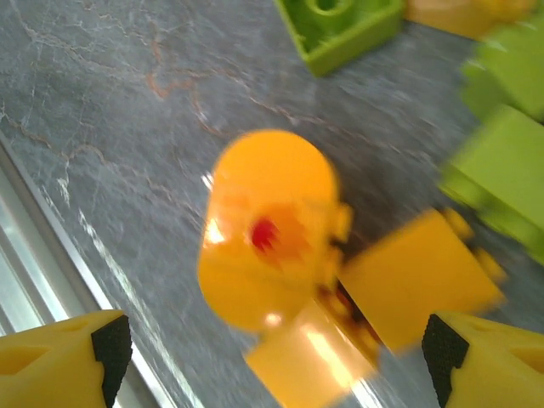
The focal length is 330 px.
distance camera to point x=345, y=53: 0.110 meters.
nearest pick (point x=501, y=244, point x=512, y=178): Point x=512, y=178.
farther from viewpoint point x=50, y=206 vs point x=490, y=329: Point x=50, y=206.
